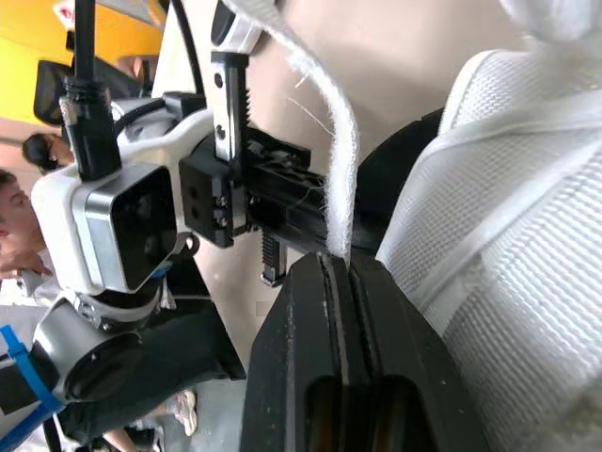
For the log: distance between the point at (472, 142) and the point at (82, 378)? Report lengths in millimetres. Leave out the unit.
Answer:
295
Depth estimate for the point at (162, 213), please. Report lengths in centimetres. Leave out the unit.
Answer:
15.2
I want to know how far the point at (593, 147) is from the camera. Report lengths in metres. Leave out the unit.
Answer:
0.068
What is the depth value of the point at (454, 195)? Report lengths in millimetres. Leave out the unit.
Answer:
93
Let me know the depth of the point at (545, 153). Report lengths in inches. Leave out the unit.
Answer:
3.0
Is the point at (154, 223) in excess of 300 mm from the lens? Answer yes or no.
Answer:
No.
